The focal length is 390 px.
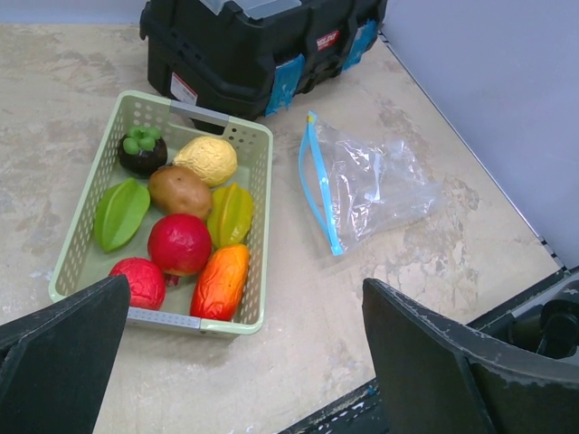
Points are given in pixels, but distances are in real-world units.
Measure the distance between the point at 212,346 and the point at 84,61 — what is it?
49.2cm

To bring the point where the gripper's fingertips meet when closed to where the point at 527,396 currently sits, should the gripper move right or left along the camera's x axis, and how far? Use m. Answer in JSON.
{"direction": "right", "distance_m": 0.051}

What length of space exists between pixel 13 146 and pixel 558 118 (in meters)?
0.923

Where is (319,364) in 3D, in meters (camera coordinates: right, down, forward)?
(0.037, 0.186, 0.492)

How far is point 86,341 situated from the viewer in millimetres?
107

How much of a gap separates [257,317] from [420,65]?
0.835m

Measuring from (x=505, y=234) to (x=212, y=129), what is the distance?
57.9 centimetres

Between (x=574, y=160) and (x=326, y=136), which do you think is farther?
(x=574, y=160)

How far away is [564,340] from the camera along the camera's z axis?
52.1 centimetres

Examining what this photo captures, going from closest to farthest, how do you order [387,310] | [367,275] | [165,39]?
[387,310], [165,39], [367,275]

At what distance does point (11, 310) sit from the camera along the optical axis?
39.2cm

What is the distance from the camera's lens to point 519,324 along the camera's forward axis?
59.4cm

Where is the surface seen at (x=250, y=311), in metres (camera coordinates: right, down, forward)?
(-0.045, 0.106, 0.436)

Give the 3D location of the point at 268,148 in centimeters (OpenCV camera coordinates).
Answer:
(-3.0, -9.3, 53.2)

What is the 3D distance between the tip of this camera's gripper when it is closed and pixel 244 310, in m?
0.322

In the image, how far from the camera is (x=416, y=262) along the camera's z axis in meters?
0.640

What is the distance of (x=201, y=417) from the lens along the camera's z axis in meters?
0.411

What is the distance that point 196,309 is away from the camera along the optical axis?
42.8 centimetres

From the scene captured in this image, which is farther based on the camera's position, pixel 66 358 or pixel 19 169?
pixel 19 169

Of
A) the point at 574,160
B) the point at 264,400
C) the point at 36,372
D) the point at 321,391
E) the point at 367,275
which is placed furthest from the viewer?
the point at 574,160

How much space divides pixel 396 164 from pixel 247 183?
0.278 meters

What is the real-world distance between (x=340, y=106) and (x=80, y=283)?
57.0cm

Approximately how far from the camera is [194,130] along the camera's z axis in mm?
543

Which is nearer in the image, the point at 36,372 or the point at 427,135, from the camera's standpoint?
the point at 36,372

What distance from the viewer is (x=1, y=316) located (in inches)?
15.19

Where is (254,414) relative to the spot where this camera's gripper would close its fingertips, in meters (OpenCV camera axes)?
(-0.022, 0.196, 0.286)

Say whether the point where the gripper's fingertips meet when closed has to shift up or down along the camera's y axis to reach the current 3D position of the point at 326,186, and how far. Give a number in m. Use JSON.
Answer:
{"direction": "up", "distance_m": 0.068}
